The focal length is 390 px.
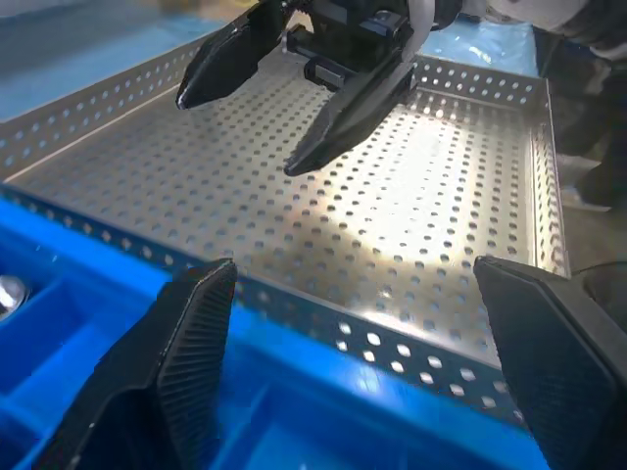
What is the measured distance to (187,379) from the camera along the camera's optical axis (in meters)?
0.07

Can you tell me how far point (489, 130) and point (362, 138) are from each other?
11.93 inches

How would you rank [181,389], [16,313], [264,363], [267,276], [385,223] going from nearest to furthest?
1. [181,389]
2. [264,363]
3. [16,313]
4. [267,276]
5. [385,223]

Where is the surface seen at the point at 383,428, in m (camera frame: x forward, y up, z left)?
(0.133, -0.067, -0.024)

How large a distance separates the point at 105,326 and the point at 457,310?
19.6 centimetres

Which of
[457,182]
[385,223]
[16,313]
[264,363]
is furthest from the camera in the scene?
[457,182]

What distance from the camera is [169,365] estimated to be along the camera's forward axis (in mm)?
63

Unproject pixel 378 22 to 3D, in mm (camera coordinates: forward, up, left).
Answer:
(164, 94, -27)

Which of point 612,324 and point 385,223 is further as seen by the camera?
point 385,223

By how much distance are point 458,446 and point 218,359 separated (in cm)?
8.5

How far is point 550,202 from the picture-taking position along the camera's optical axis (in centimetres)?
29.1

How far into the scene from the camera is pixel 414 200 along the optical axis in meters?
0.31

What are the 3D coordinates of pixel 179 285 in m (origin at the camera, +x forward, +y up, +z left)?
(0.082, -0.010, 0.029)

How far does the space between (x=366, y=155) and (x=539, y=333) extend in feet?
0.99

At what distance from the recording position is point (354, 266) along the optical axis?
25.4 cm

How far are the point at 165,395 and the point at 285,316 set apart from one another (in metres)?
0.14

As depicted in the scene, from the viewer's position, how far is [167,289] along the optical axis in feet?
0.26

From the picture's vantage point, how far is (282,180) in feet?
1.06

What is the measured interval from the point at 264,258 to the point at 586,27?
23.9 centimetres

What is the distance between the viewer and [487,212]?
1.007ft

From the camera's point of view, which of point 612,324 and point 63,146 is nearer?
point 612,324

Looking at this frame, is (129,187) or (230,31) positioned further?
(129,187)

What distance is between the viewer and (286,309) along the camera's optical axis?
199 millimetres
